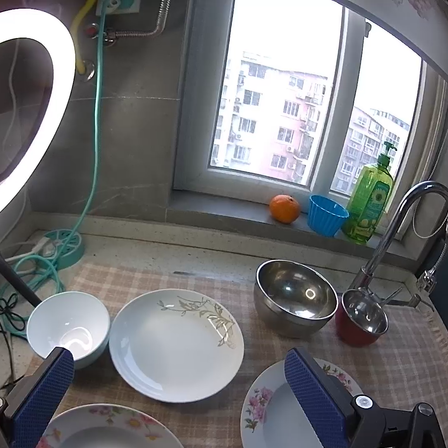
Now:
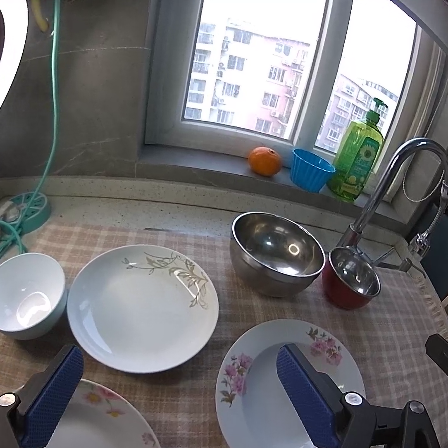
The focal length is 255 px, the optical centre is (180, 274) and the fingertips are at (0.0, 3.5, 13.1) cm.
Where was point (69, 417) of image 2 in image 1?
[109, 439]
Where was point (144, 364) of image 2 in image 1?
[177, 395]
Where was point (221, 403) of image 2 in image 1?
[245, 429]
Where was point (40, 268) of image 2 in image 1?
[84, 305]
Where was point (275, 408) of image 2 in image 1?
[293, 434]
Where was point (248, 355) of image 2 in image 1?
[269, 388]
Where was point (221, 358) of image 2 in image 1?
[245, 391]
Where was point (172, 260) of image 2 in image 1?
[202, 304]
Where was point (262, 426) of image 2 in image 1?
out of view
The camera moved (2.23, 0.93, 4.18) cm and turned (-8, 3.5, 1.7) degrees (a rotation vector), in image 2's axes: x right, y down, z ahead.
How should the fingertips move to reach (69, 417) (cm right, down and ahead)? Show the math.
In image 1: (109, 439)
Lens distortion: too large to triangulate
Estimated depth ~ 21.0 cm
Right of the camera ~ -11.2 cm
Down from the camera ~ 14.4 cm
Offset = (right, down, depth) - fingertips = (-11.2, 14.4, 21.0) - (0.0, 3.5, 13.1) = (-11.2, 10.9, 7.9) cm
Between the fingers? no
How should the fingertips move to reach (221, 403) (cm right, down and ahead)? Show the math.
In image 1: (245, 429)
Lens distortion: too large to triangulate
Estimated depth ~ 22.7 cm
Right of the camera ~ 4.1 cm
Down from the camera ~ 12.7 cm
Offset = (right, down, depth) - fingertips = (4.1, 12.7, 22.7) - (0.0, 3.5, 13.1) = (4.1, 9.2, 9.6) cm
Between the fingers? no
